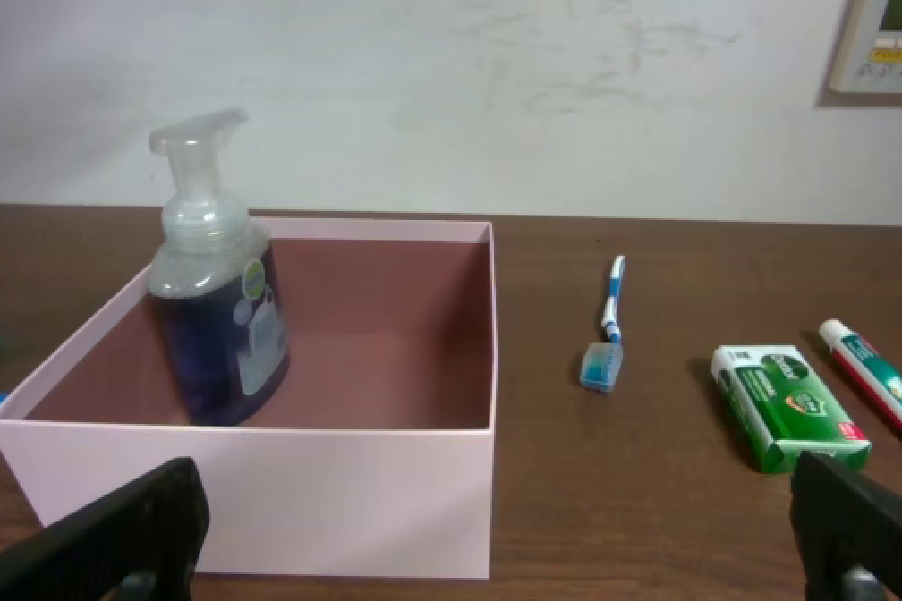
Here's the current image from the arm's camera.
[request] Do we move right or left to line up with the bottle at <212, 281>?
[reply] left
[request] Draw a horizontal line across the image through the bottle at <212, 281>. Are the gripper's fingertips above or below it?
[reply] below
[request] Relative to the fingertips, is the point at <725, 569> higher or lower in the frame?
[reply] lower
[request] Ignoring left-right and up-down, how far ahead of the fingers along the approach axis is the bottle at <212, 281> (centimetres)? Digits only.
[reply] 19.7
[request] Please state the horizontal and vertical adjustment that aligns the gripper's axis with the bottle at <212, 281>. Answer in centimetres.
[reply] left 14.1 / down 5.4
